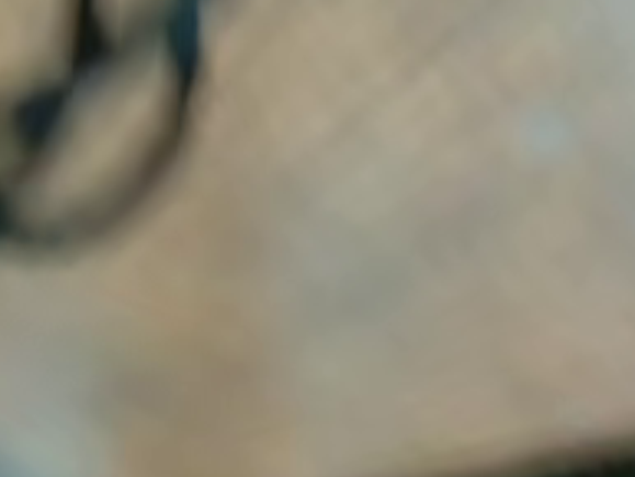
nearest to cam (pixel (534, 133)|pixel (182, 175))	pixel (534, 133)
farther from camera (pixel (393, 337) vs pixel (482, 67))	pixel (393, 337)
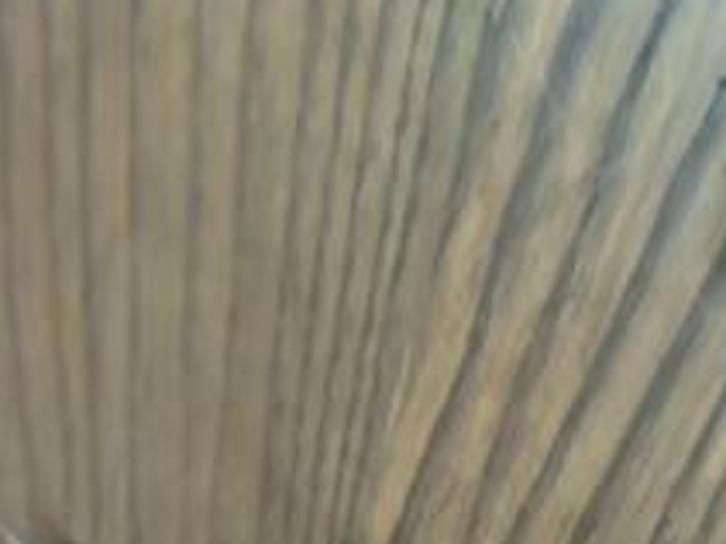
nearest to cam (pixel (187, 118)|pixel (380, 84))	pixel (380, 84)
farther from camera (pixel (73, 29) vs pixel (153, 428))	pixel (153, 428)
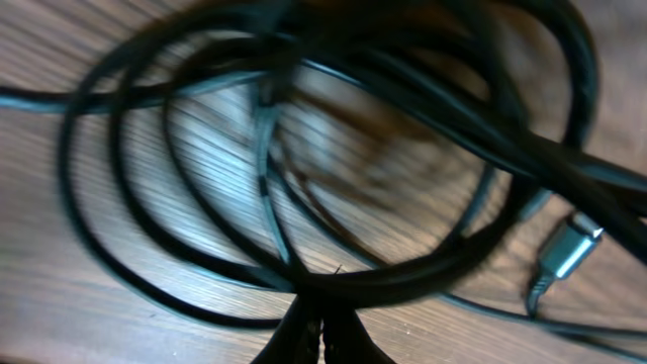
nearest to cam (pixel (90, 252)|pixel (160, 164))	pixel (160, 164)
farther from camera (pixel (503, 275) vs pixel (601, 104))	pixel (503, 275)
